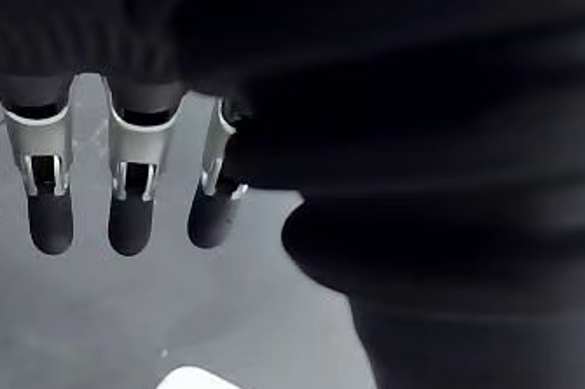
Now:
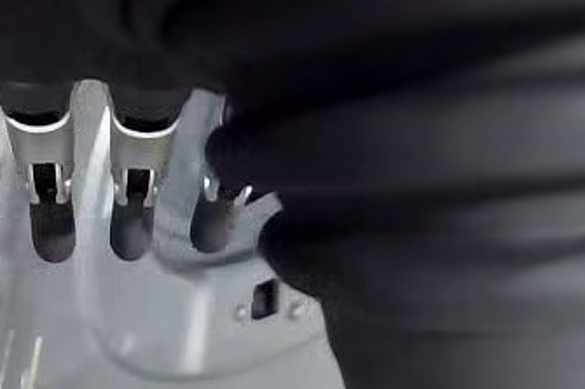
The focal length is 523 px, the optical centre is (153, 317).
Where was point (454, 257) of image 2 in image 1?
on the gripper
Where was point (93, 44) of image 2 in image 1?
on the gripper
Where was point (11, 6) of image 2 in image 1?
on the gripper
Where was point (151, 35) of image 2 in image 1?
on the gripper
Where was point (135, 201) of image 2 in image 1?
on the gripper
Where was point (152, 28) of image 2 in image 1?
on the gripper
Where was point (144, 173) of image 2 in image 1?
on the gripper
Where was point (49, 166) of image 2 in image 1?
on the gripper
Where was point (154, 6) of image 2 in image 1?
on the gripper
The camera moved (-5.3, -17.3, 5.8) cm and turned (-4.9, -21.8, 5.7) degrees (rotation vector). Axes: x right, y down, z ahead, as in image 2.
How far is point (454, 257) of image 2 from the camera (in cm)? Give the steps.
In image 1: it moves with the camera, so can't triangulate
Estimated depth ≈ 5.2 cm
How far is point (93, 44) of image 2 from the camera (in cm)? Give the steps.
In image 1: it moves with the camera, so can't triangulate
Estimated depth ≈ 7.2 cm
